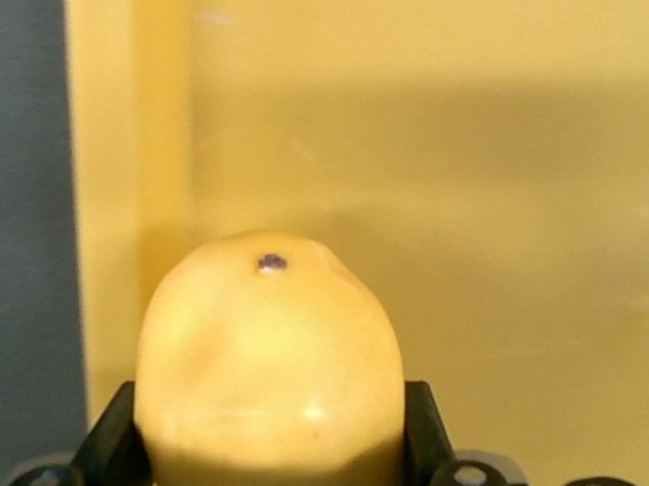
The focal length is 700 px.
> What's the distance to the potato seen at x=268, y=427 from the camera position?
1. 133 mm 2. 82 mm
1.
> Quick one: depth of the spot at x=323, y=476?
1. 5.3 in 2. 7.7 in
1.
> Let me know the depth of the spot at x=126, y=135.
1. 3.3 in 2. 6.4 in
2.
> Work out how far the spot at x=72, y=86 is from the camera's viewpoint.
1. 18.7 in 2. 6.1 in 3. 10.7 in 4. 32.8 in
2.
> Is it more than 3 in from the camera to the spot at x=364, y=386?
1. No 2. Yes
2.
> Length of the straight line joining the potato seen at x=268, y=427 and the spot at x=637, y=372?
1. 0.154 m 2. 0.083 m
1.
